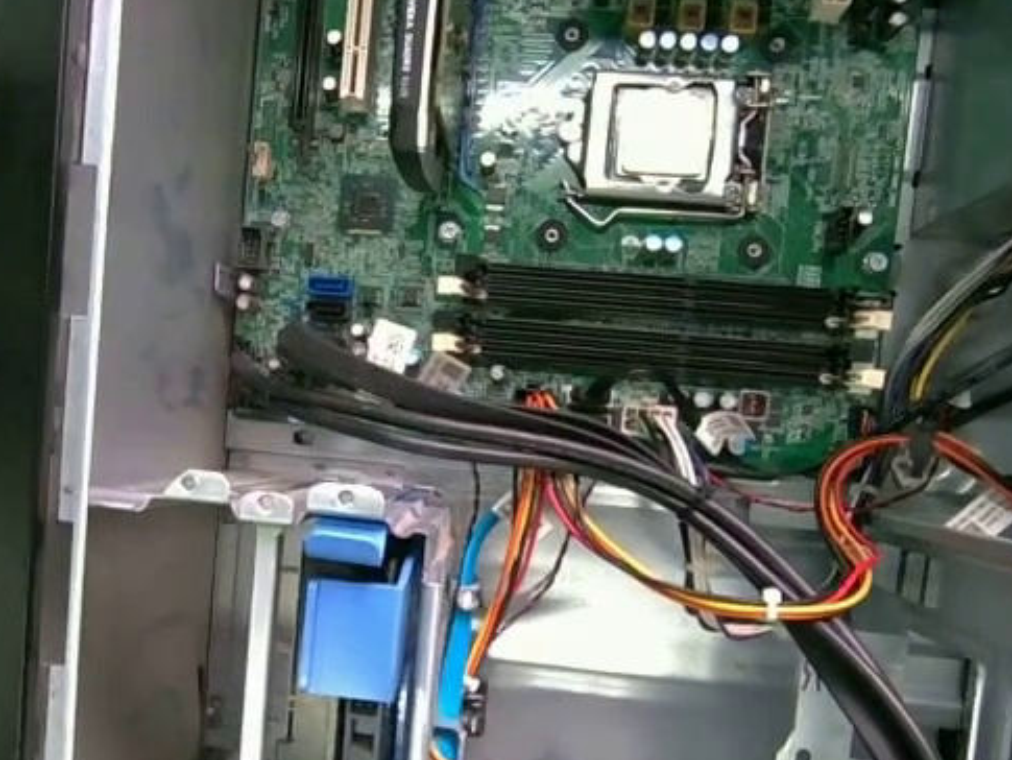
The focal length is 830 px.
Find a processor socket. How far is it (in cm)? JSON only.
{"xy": [675, 145], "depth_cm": 30.1}
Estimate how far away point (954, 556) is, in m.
0.245
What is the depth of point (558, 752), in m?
0.339
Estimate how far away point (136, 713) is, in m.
0.271
